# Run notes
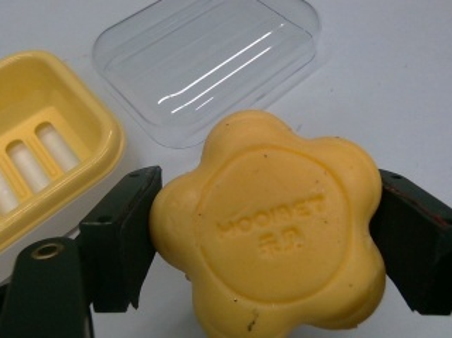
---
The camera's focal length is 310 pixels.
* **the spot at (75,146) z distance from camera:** 6.5 inches
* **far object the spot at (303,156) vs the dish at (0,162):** the dish at (0,162)
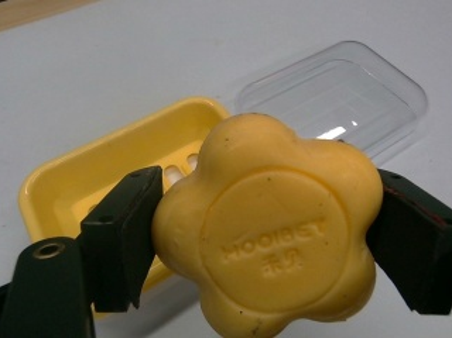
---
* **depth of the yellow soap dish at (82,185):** 7.4 inches
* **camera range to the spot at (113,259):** 2.7 inches
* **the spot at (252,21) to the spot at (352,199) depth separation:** 9.0 inches
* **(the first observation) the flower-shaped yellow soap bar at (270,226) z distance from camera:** 2.8 inches
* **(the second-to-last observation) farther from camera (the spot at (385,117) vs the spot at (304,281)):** the spot at (385,117)
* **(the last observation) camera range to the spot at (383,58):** 10.8 inches
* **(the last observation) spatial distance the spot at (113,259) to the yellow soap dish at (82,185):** 5.4 inches
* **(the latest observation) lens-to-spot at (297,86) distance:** 10.1 inches
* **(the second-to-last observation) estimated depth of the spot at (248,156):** 2.8 inches
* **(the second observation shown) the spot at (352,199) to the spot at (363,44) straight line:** 10.4 inches
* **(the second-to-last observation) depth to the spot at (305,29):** 8.4 inches
